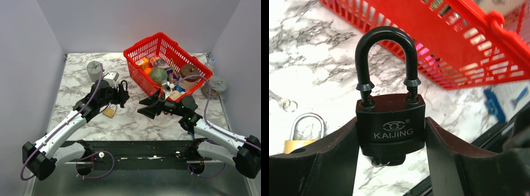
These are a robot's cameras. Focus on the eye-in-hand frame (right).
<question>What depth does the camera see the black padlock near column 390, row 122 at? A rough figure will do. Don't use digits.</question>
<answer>five inches</answer>
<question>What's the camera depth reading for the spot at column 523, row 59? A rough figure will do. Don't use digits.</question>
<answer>eight inches</answer>
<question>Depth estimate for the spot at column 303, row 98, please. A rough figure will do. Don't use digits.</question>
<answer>twelve inches</answer>
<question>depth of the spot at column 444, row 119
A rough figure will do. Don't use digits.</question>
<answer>seventeen inches</answer>
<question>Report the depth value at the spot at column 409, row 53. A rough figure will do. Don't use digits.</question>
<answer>four inches</answer>
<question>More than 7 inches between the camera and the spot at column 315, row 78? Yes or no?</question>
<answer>yes</answer>
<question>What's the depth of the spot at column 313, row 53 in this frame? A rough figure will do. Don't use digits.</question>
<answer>thirteen inches</answer>
